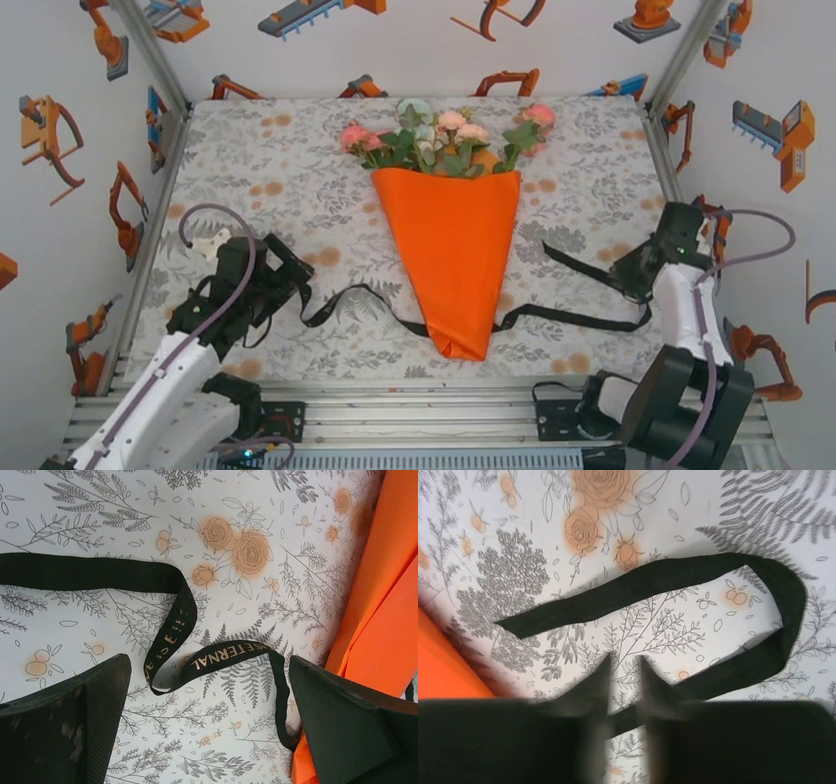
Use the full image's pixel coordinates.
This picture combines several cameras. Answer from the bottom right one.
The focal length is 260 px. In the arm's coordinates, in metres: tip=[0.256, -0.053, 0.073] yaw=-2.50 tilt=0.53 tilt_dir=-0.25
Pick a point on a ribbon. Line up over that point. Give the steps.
Ribbon: at (679, 575)
Where the gripper would land: (653, 617)
Gap right in the image ~ 0.018 m
Gap up in the image ~ 0.037 m
Image right, in the arm's axes = (cos(yaw), sin(yaw)) = (cos(-2.50), sin(-2.50)) = (-0.801, -0.598)
Image up, in the arm's axes = (-sin(yaw), cos(yaw)) = (0.598, -0.801)
Move = gap right * image right + gap up * image up = 0.018 * (-0.801, -0.598) + 0.037 * (0.598, -0.801) = (0.008, -0.040) m
New position = tip + move = (0.256, -0.053) + (0.008, -0.040) = (0.264, -0.093) m
Length of the move = sqrt(0.008**2 + (-0.040)**2) = 0.041 m
Already lined up (within 0.02 m)? 0.041 >= 0.02, so no
